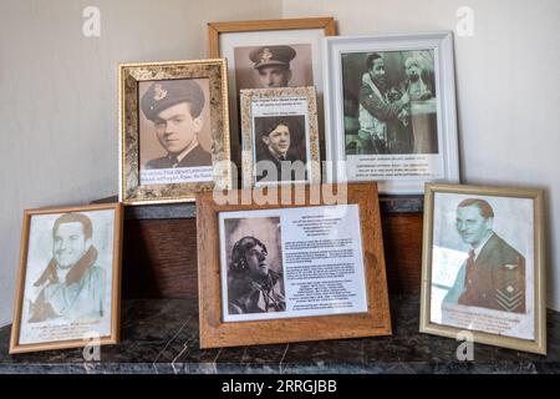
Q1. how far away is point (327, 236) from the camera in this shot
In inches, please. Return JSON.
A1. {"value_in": 35.2}

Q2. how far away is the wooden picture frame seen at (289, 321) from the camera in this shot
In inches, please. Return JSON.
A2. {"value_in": 33.7}

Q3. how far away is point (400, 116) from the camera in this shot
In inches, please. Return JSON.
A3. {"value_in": 39.8}

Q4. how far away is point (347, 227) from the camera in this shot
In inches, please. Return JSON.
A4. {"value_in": 35.3}

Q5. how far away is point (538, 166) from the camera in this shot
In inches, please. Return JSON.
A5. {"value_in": 35.2}

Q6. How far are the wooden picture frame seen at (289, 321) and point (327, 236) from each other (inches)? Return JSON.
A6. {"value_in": 6.7}

